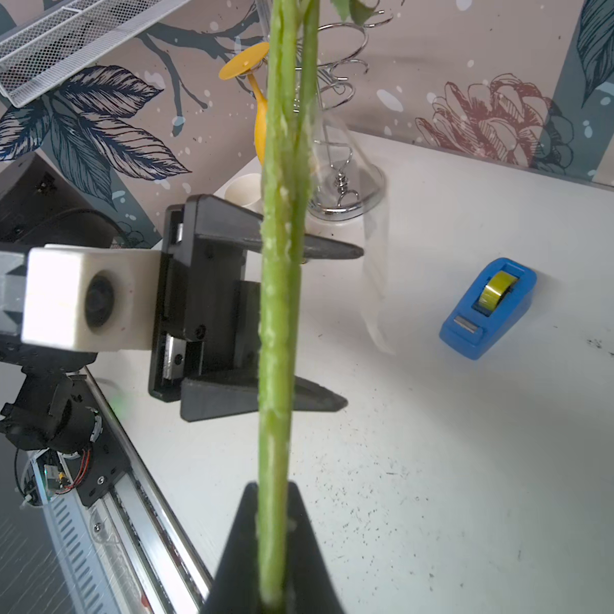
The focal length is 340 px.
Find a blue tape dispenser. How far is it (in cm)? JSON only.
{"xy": [496, 299], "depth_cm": 40.1}
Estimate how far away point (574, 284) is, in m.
0.436
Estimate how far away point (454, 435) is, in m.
0.383
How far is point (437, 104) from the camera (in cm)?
64.2
